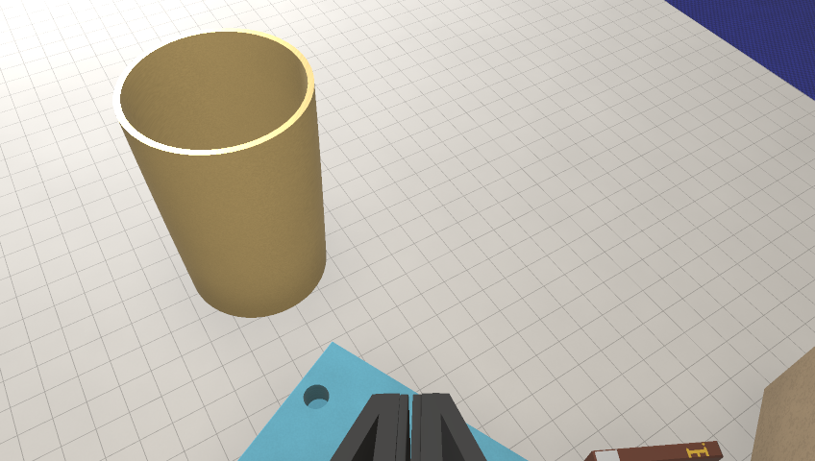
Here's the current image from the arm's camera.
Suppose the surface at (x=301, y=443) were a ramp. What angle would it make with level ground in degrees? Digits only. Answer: 0
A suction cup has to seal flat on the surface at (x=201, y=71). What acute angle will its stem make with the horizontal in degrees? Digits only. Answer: 1
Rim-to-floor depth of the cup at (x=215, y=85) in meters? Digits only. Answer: 0.128
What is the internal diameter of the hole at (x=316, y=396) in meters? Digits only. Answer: 0.012
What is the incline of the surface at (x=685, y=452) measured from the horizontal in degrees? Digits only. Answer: 1
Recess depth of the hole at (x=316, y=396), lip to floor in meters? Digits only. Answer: 0.017
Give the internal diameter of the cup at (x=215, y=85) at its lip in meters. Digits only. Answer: 0.080
